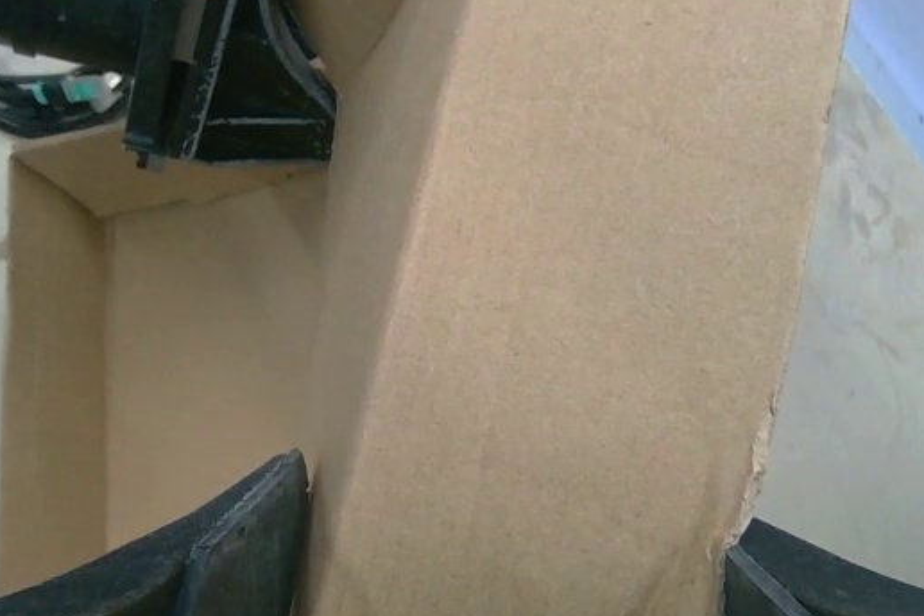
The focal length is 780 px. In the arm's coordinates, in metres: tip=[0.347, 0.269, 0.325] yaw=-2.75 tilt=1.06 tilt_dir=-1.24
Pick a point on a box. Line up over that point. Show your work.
Box: at (480, 312)
Going straight down, the gripper lands at: (466, 443)
Offset right in the picture ≈ -0.002 m
Offset up in the picture ≈ 0.014 m
Picture right, in the arm's axes = (cos(yaw), sin(yaw)) = (cos(-2.75), sin(-2.75)) = (-0.924, -0.382)
Picture up, in the arm's axes = (-sin(yaw), cos(yaw)) = (0.382, -0.924)
Move = offset right × picture right + offset up × picture up = -0.002 × (-0.924, -0.382) + 0.014 × (0.382, -0.924) = (0.007, -0.012) m
New position = tip + move = (0.347, 0.269) + (0.007, -0.012) = (0.354, 0.257) m
Distance to move = √(0.007² + (-0.012)²) = 0.014 m
Already lined up (within 0.02 m)? 0.014 < 0.02, so yes
